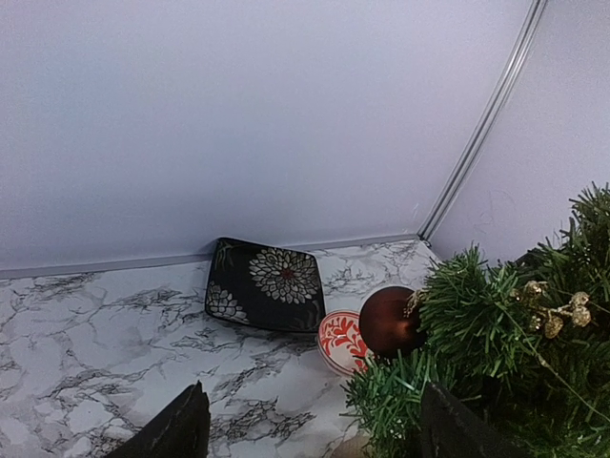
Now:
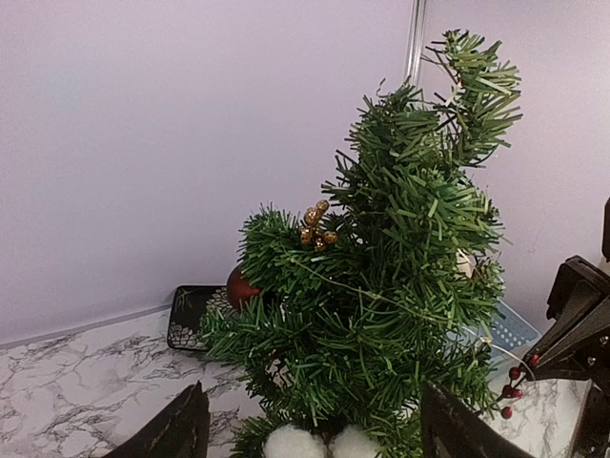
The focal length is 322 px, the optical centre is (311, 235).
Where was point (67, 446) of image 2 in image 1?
[75, 417]
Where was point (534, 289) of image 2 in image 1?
hidden
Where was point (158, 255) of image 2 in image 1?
[207, 200]
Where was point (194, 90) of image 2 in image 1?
[300, 23]
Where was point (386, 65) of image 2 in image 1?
[490, 57]
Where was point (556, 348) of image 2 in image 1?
moved
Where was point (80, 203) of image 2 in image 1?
[130, 125]
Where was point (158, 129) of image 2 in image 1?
[246, 57]
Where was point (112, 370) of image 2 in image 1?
[135, 329]
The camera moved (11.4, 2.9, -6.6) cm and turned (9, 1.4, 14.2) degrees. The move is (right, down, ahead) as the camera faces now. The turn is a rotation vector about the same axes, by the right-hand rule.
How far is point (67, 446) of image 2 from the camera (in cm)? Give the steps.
Match in image 1: (75, 417)
Lens distortion: too large to triangulate
Depth ≈ 28.3 cm
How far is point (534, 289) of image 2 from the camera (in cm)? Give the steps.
Match in image 1: hidden, so can't triangulate
Depth ≈ 66.0 cm
